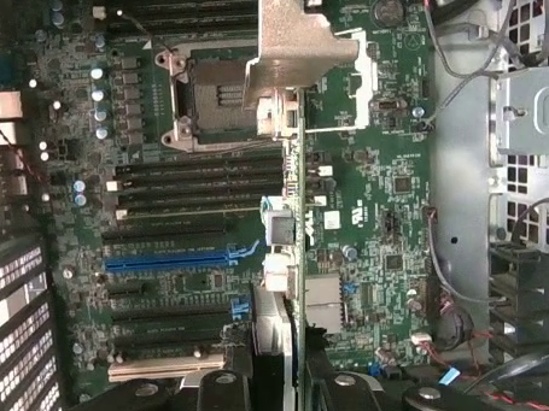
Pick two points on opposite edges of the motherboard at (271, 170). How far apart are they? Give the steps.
Actual span ≈ 28.1 cm
Edge pixels: (42, 188), (428, 159)
Apparent span = sqrt((428 - 42)^2 + (188 - 159)^2) = 387 px
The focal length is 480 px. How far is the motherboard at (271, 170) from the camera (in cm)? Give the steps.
Depth = focal length * actual span / apparent span = 480 * 28.1 / 387 = 34.9 cm
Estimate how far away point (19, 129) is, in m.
0.316
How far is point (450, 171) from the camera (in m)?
0.367
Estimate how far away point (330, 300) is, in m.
0.351
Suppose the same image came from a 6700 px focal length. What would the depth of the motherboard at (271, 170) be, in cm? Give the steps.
Depth = focal length * actual span / apparent span = 6700 * 28.1 / 387 = 486.5 cm
